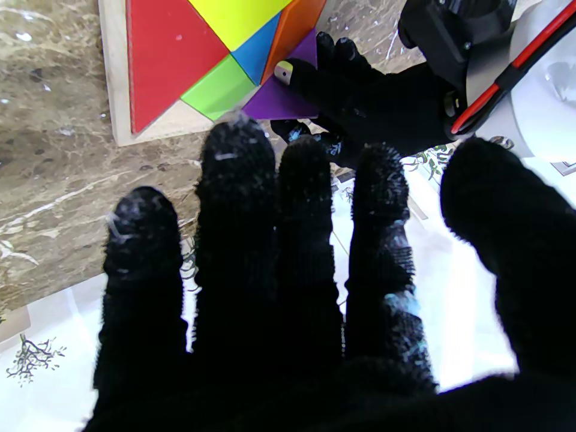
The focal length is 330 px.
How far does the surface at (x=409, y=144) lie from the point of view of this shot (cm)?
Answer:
21.4
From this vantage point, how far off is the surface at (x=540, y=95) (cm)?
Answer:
14.5
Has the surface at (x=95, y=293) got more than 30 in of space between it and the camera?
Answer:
no
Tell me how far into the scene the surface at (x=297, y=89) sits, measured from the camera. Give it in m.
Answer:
0.224
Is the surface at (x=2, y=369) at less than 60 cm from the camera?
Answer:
yes
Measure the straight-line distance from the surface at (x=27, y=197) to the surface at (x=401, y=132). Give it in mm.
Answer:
293
